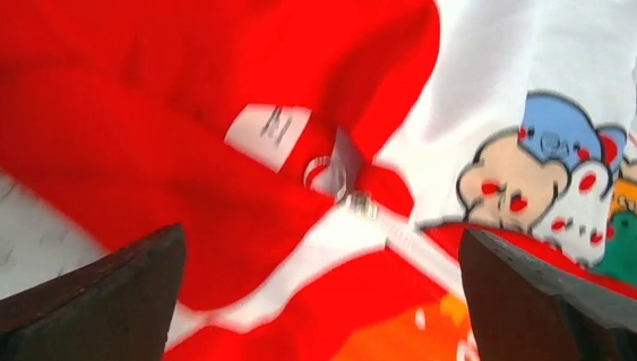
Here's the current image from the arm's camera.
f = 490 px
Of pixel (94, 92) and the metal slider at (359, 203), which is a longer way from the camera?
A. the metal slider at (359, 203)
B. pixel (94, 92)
A
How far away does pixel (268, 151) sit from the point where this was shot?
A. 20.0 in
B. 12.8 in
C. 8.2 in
C
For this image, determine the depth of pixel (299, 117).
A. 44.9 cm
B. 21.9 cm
B
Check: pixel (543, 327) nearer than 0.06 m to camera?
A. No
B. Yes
A
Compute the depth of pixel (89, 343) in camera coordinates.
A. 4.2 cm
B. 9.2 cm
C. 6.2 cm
B
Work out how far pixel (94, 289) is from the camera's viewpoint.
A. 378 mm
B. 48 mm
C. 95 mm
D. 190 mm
C
